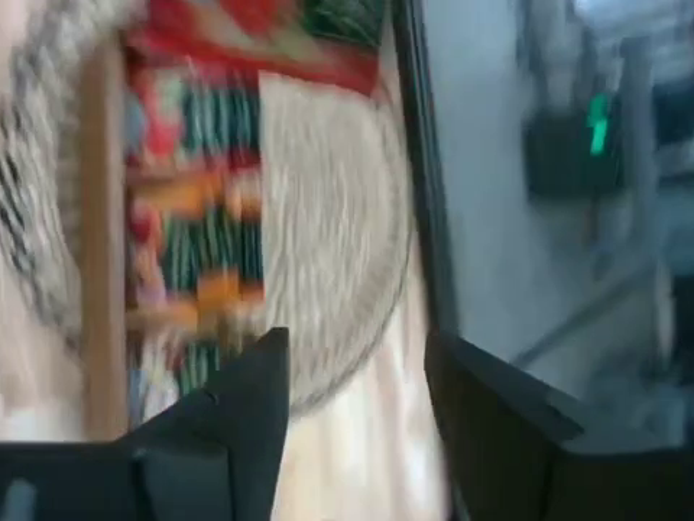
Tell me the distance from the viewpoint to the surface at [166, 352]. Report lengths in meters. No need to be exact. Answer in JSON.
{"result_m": 0.25}
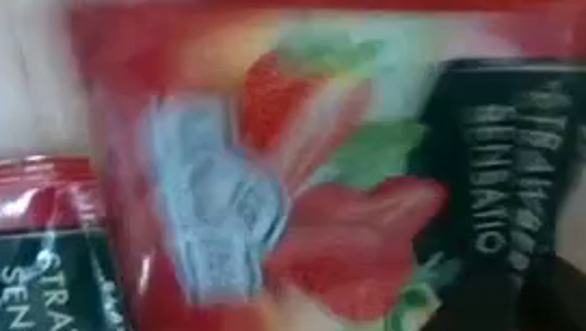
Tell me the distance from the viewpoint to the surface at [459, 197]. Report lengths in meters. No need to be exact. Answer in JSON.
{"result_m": 0.09}
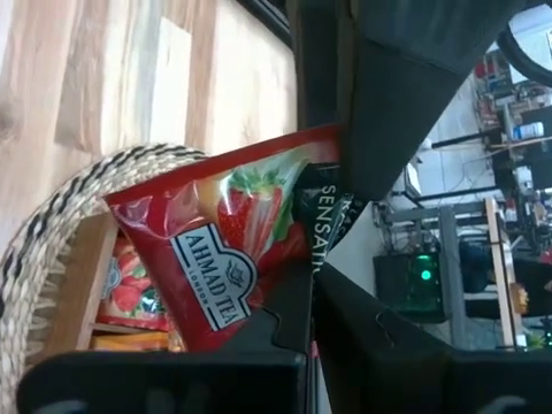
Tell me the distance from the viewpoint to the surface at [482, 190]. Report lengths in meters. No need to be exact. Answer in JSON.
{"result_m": 3.05}
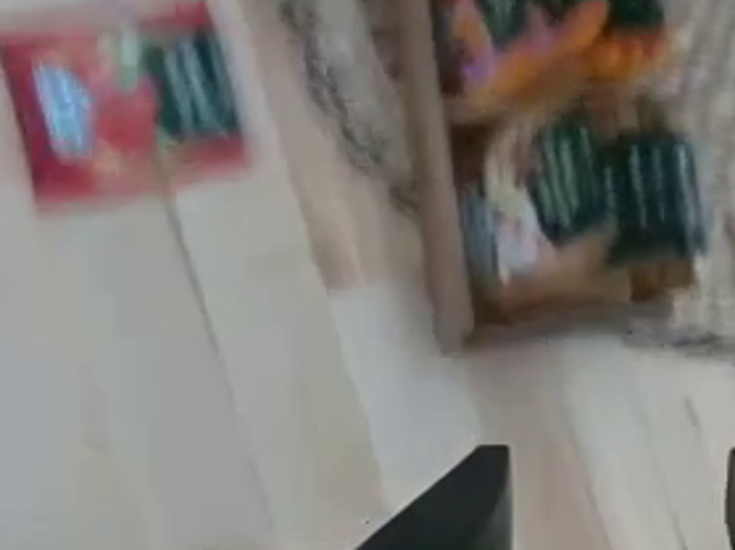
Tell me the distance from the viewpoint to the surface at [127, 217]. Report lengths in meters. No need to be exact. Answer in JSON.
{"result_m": 0.34}
